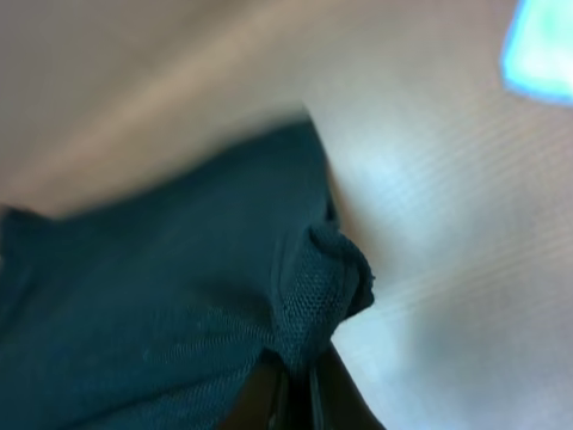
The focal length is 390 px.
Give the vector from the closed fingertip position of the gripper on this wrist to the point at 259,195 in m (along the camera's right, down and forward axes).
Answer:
(-0.032, -0.056, 0.340)

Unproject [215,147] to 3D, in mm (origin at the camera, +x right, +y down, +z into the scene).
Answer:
(-87, -83, 481)

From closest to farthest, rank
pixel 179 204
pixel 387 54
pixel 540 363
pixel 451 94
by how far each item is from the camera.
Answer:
pixel 540 363 → pixel 451 94 → pixel 387 54 → pixel 179 204

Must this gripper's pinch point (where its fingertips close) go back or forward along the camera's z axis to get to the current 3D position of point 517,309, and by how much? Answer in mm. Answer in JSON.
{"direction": "forward", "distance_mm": 262}

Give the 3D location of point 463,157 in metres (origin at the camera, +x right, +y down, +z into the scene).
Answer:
(0.181, -0.059, 0.387)

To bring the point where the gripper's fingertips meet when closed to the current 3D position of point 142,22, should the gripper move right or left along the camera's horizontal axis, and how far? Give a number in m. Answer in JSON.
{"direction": "left", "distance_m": 0.164}

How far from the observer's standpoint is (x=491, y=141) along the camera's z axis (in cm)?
38.0

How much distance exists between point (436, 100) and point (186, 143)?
30.1 cm

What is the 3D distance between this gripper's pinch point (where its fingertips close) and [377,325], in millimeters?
325

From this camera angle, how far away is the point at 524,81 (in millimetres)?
370

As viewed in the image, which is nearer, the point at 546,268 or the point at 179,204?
the point at 546,268

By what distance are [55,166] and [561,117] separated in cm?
63.0

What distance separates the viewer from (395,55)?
0.421 meters

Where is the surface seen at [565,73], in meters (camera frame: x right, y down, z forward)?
(0.266, -0.135, 0.356)

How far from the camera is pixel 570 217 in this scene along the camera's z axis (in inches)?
13.81

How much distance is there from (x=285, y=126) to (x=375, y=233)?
0.534ft

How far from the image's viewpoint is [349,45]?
0.440 meters

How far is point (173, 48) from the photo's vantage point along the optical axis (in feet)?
1.619

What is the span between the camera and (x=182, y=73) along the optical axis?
0.511 m

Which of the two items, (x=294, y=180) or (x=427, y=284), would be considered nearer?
(x=427, y=284)

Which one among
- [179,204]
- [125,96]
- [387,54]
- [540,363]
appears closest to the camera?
[540,363]

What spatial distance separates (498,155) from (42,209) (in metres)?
0.592

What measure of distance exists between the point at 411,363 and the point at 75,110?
0.508 m

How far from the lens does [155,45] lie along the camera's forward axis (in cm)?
47.6

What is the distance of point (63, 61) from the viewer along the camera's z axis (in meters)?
0.435

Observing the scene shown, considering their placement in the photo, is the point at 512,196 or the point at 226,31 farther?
the point at 226,31

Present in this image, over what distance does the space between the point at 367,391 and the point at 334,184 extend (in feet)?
0.716
